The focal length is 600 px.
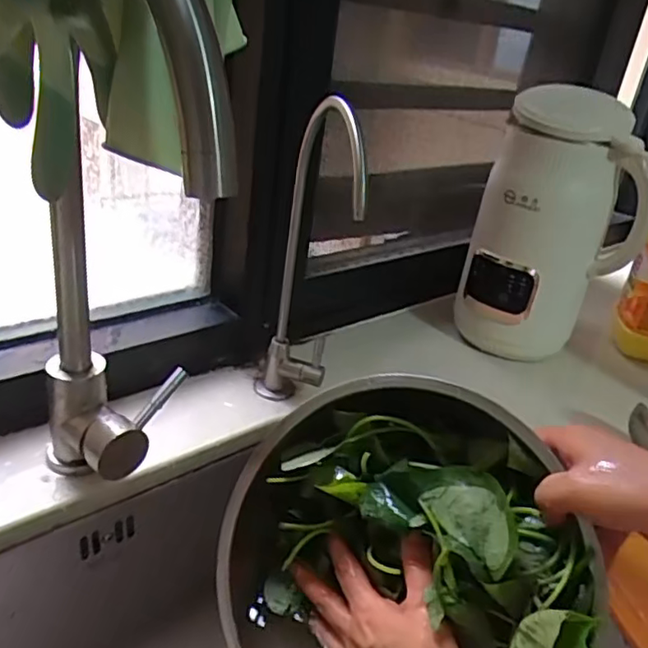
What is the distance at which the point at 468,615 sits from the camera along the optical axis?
0.362 meters

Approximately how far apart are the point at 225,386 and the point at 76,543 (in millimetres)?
209

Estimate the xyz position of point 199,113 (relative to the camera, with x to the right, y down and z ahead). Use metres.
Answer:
(-0.050, -0.085, 0.243)

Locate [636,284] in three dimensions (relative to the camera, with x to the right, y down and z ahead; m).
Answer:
(0.431, -0.054, 0.831)

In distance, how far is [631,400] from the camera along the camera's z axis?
2.375 ft

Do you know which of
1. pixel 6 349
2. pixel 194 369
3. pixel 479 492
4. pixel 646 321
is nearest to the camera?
pixel 479 492

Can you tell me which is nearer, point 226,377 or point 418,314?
point 226,377

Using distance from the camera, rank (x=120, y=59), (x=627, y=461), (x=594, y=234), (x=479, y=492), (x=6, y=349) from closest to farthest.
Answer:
(x=120, y=59) < (x=627, y=461) < (x=479, y=492) < (x=6, y=349) < (x=594, y=234)

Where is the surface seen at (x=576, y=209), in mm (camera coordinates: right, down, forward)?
(291, -132, 695)

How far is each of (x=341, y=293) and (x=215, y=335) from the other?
192 millimetres

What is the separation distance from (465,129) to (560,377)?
366 millimetres

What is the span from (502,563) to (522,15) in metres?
0.803

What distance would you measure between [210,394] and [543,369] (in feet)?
1.378

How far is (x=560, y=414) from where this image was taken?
714 mm

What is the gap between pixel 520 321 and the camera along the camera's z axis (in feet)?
2.444

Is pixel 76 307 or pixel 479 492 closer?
pixel 479 492

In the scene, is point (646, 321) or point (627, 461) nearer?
point (627, 461)

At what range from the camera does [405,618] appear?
0.371 meters

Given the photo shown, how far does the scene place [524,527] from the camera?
37.1 centimetres

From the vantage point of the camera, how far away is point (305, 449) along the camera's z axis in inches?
17.54

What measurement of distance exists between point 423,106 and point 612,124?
9.18 inches

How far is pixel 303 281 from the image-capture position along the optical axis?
73.1 centimetres

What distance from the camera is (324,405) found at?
431 mm
